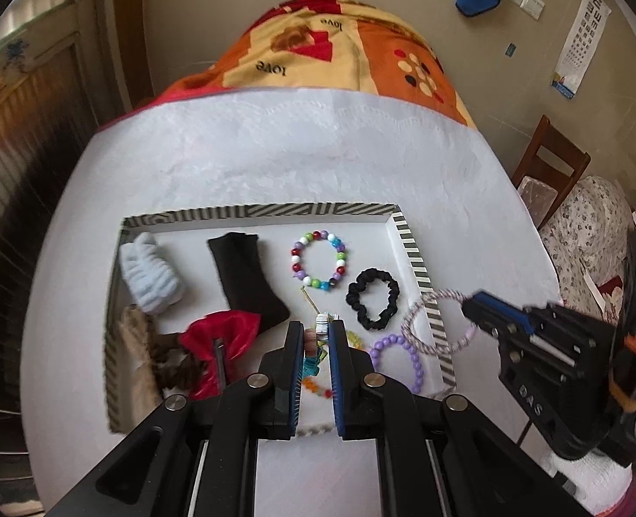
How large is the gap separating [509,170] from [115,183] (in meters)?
1.332

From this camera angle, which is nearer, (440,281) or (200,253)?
(200,253)

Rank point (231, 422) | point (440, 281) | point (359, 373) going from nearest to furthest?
point (231, 422) → point (359, 373) → point (440, 281)

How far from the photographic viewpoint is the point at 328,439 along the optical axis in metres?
0.210

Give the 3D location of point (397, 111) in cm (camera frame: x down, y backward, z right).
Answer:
(-25.0, -39.0, 13.5)

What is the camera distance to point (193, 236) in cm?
28.2

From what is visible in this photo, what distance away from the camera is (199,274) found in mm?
264

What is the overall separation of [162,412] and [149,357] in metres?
0.177

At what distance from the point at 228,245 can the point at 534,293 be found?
484 mm

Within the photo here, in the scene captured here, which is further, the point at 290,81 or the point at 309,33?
the point at 309,33

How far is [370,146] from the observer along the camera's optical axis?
376 mm

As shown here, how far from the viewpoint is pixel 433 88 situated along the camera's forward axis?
450 millimetres

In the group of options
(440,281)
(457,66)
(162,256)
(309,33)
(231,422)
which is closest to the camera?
(231,422)

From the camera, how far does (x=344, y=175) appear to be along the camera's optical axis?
0.367 m

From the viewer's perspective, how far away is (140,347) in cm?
18.9

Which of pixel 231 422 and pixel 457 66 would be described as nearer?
pixel 231 422

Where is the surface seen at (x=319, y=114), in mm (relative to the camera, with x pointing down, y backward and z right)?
(-216, -361, 3)

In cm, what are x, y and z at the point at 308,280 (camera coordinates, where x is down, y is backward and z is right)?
(2.3, -27.9, -1.0)

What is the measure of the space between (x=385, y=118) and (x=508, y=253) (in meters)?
0.313

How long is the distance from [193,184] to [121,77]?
19.42 inches

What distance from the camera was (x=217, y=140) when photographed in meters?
0.333

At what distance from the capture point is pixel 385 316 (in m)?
0.270

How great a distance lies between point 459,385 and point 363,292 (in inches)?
6.50
